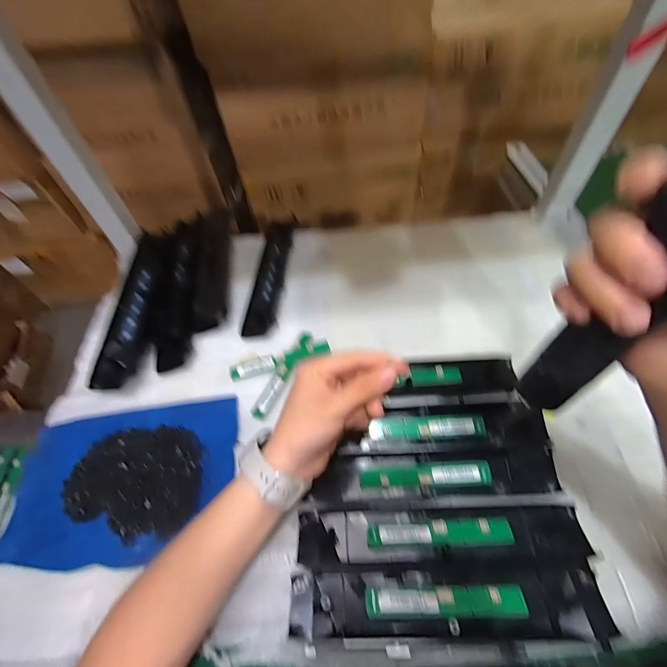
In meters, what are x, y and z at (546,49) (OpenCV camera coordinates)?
(0.535, -0.711, 0.834)

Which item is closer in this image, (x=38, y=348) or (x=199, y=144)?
(x=199, y=144)

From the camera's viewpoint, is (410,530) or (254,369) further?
(254,369)

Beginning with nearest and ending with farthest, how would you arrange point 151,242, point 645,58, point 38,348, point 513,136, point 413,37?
point 645,58 → point 151,242 → point 413,37 → point 513,136 → point 38,348

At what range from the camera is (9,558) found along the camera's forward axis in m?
0.334

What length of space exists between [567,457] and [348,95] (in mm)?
944

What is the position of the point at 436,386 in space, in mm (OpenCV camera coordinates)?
(125, 64, 403)

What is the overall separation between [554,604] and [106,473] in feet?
1.517

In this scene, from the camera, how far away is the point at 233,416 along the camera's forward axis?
417mm

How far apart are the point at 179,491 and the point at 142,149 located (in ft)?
3.852

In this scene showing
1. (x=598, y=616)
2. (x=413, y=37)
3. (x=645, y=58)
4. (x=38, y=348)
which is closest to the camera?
(x=598, y=616)

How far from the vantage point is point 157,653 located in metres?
0.231

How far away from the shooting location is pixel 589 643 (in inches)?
10.82

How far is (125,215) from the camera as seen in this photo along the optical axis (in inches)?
21.86

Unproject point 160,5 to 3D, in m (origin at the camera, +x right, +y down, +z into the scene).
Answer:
(-0.430, -0.815, 0.826)

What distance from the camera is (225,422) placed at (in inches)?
16.21

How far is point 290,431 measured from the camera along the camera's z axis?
258 mm

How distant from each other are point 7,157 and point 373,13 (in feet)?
4.081

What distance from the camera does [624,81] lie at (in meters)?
0.419

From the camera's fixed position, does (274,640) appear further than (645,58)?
No

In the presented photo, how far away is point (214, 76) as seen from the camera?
0.796 metres

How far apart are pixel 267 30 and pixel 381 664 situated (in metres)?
1.088

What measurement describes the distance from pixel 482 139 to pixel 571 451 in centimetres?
100.0
